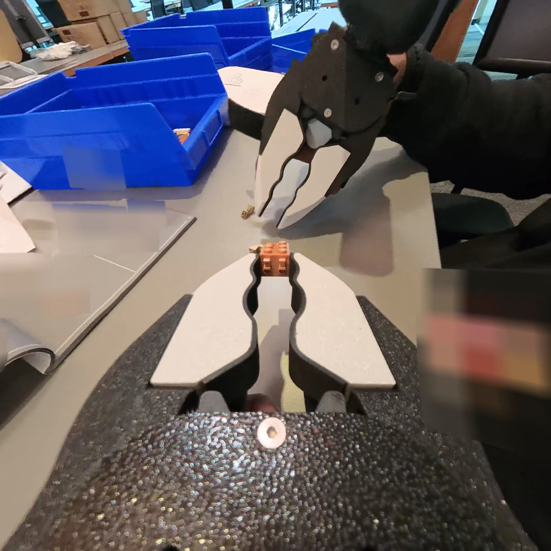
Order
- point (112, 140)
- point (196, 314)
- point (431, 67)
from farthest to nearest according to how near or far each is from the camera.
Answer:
point (112, 140), point (431, 67), point (196, 314)

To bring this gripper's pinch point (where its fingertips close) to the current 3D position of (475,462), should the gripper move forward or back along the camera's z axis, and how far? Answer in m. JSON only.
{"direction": "back", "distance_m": 0.095}

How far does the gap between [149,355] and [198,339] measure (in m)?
0.014

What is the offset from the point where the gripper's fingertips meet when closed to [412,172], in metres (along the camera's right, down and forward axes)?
(0.176, -0.121, 0.153)

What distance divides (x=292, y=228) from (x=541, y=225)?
0.825 ft

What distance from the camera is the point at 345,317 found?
84 millimetres

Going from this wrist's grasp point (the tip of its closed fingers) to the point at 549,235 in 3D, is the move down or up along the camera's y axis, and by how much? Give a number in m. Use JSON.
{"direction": "up", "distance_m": 0.028}

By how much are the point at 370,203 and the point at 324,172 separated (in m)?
0.091

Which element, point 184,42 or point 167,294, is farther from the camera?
point 184,42

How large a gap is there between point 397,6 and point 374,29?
11 millimetres

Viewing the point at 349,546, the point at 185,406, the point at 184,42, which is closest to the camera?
the point at 349,546

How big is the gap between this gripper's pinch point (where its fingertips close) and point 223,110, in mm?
368

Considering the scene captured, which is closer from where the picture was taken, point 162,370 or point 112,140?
point 162,370

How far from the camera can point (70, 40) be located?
179.2cm

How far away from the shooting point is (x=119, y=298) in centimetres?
21.8

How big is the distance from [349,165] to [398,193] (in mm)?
106

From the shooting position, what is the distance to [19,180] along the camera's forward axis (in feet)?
1.270

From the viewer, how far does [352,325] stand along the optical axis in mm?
80

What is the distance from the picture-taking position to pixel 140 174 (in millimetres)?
319

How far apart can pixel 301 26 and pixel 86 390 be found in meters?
2.315

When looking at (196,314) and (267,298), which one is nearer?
(196,314)

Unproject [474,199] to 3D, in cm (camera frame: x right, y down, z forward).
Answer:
(33.1, -12.7, 38.5)

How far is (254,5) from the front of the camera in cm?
338.9

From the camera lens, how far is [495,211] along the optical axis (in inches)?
14.39

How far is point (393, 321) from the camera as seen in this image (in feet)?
0.595

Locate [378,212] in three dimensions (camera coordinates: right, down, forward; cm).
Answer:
(11.5, -7.1, 25.8)

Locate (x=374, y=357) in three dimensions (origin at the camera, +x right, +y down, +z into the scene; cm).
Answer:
(3.0, 2.5, 6.9)
